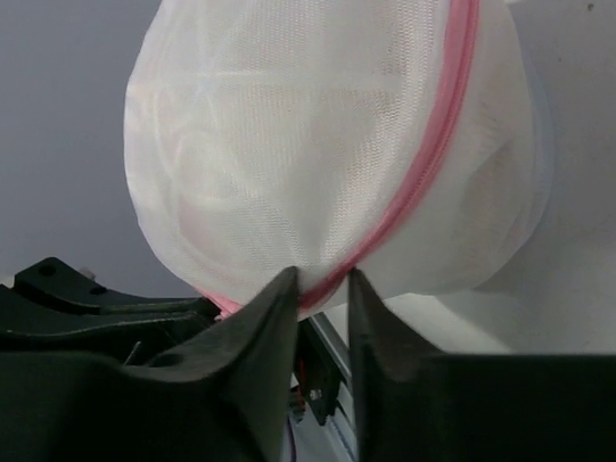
Camera distance of the spot at pixel x=247, y=298? I need it in m. Roughly is fine. 0.16 meters from the camera.
Give the 3D distance separating the spot at pixel x=607, y=91 and the spot at pixel x=560, y=7. I need it in m. Roughly is fine. Straight line: 0.05 meters.
Camera distance of the spot at pixel x=358, y=199? I need it in m. Roughly is fine. I'd estimate 0.13 meters.
